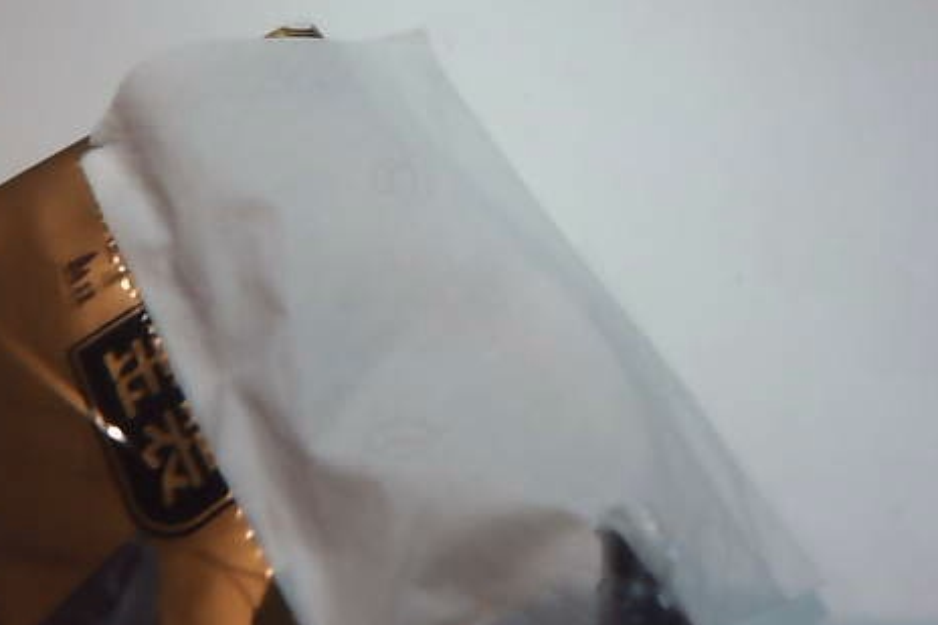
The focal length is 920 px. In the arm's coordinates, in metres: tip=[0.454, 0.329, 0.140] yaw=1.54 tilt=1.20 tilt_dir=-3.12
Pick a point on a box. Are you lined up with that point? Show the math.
Box: pixel (15, 413)
Going straight down, the gripper lands at: (431, 611)
Gap right in the picture ≈ -0.070 m
Gap up in the picture ≈ 0.031 m
Picture right, in the arm's axes = (cos(yaw), sin(yaw)) = (cos(1.54), sin(1.54)) = (0.031, 1.000)
Picture up, in the arm's axes = (-sin(yaw), cos(yaw)) = (-1.000, 0.031)
Move = gap right × picture right + gap up × picture up = -0.070 × (0.031, 1.000) + 0.031 × (-1.000, 0.031) = (-0.033, -0.069) m
New position = tip + move = (0.454, 0.329) + (-0.033, -0.069) = (0.421, 0.260) m
Length of the move = √((-0.033)² + (-0.069)²) = 0.076 m
Lined up (within 0.02 m)? 0.076 ≥ 0.02, so no
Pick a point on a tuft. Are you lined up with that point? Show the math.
Tuft: pixel (401, 350)
Going straight down, the gripper lands at: (431, 611)
Gap right in the picture ≈ -0.006 m
Gap up in the picture ≈ 0.035 m
Picture right, in the arm's axes = (cos(yaw), sin(yaw)) = (cos(1.54), sin(1.54)) = (0.031, 1.000)
Picture up, in the arm's axes = (-sin(yaw), cos(yaw)) = (-1.000, 0.031)
Move = gap right × picture right + gap up × picture up = -0.006 × (0.031, 1.000) + 0.035 × (-1.000, 0.031) = (-0.035, -0.005) m
New position = tip + move = (0.454, 0.329) + (-0.035, -0.005) = (0.419, 0.324) m
Length of the move = √((-0.035)² + (-0.005)²) = 0.035 m
Lined up (within 0.02 m)? 0.035 ≥ 0.02, so no
